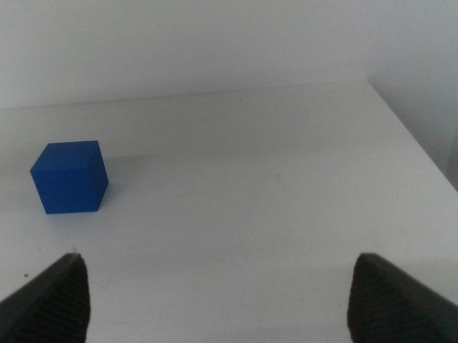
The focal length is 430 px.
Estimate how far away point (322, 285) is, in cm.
31.1
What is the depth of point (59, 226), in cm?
40.2
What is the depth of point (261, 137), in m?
0.514
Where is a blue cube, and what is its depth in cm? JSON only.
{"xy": [68, 170], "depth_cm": 38.9}
